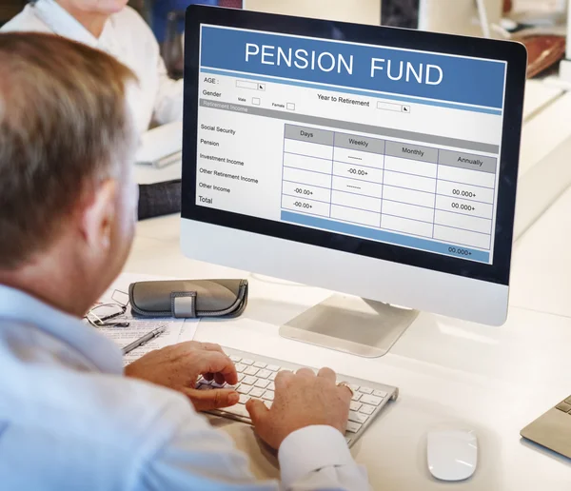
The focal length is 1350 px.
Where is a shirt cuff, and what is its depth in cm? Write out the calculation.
Location: (311, 452)
Opposite edges: (280, 464), (344, 440)
Size in the image = sqrt((344 - 280)^2 + (464 - 440)^2) = 68 px
Real size: about 7.5 cm
Depth = focal length * real size / size in the image = 1350 * 7.5 / 68 = 148.9 cm
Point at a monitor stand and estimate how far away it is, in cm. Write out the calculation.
Location: (350, 325)
Opposite edges: (280, 327), (412, 322)
Size in the image = sqrt((412 - 280)^2 + (327 - 322)^2) = 132 px
Real size: about 17.8 cm
Depth = focal length * real size / size in the image = 1350 * 17.8 / 132 = 182.0 cm
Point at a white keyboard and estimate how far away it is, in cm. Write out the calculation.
Location: (265, 387)
Opposite edges: (199, 380), (395, 399)
Size in the image = sqrt((395 - 199)^2 + (399 - 380)^2) = 197 px
Real size: about 23.8 cm
Depth = focal length * real size / size in the image = 1350 * 23.8 / 197 = 163.1 cm
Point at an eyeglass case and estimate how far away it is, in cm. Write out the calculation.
Location: (188, 298)
Opposite edges: (129, 299), (246, 297)
Size in the image = sqrt((246 - 129)^2 + (299 - 297)^2) = 117 px
Real size: about 15.9 cm
Depth = focal length * real size / size in the image = 1350 * 15.9 / 117 = 183.5 cm
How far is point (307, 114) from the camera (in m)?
1.715
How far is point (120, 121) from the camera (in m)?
1.317
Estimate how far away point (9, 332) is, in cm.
126.8
